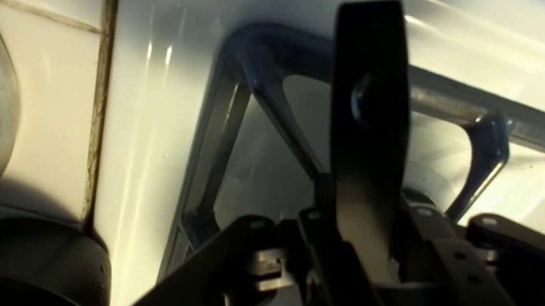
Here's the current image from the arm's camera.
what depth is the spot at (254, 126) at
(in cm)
20.5 centimeters
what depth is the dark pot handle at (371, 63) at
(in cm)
10.6 centimeters
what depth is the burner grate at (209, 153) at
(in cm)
19.9 centimeters
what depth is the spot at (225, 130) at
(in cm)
19.2 centimeters
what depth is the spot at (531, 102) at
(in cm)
17.7 centimeters
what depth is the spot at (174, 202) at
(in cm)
21.8 centimeters
